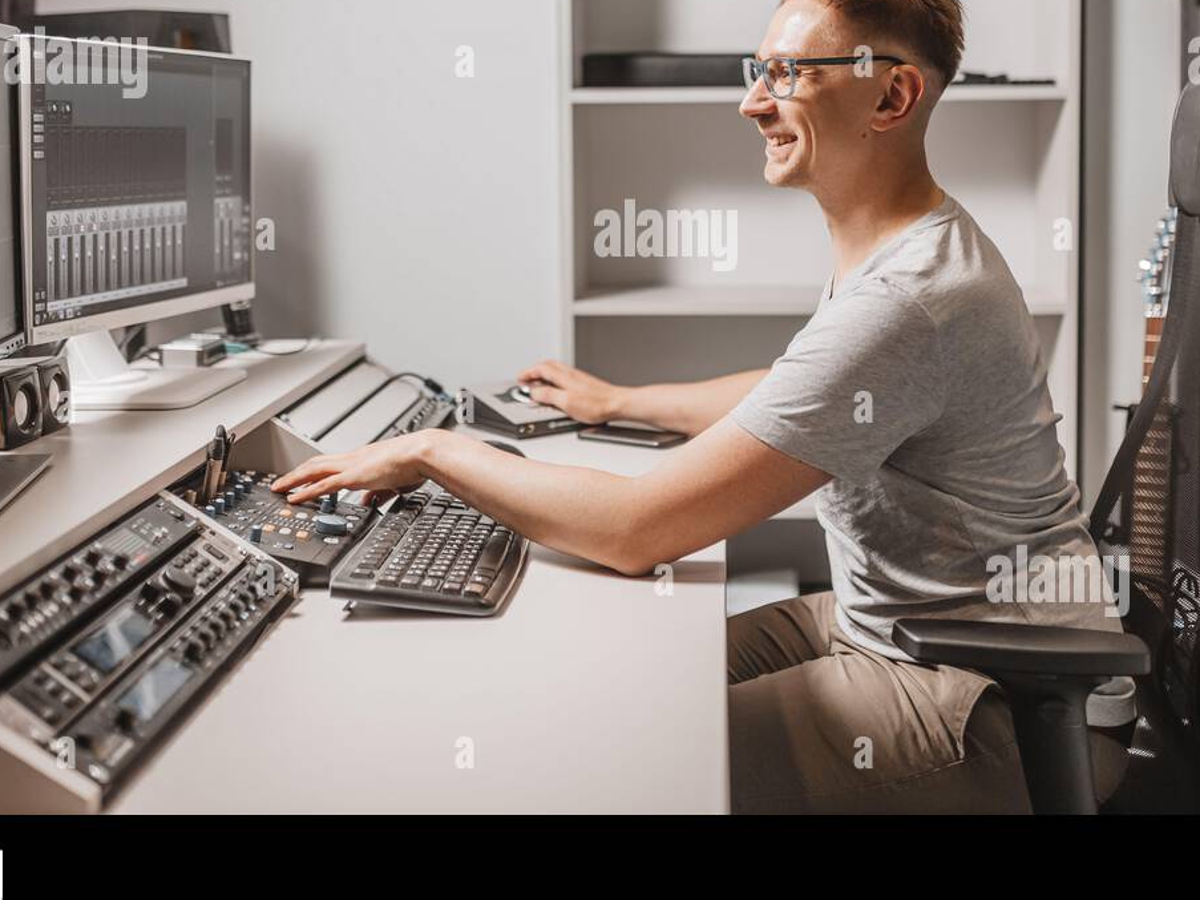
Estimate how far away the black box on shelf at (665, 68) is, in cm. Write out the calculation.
Edges: (580, 70), (742, 70)
True size ~ 30.4 cm
Apparent size = 742 - 580 = 162 px
Focal length ~ 1370 px
Distance from the camera = focal length * true size / apparent size = 1370 * 30.4 / 162 = 257.1 cm
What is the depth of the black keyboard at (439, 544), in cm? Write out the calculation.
Edges: (331, 571), (522, 571)
True size ~ 19.9 cm
Apparent size = 522 - 331 = 191 px
Distance from the camera = focal length * true size / apparent size = 1370 * 19.9 / 191 = 142.7 cm
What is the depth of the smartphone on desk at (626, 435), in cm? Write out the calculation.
Edges: (580, 428), (685, 441)
True size ~ 15.8 cm
Apparent size = sqrt((685 - 580)**2 + (441 - 428)**2) = 106 px
Distance from the camera = focal length * true size / apparent size = 1370 * 15.8 / 106 = 204.2 cm
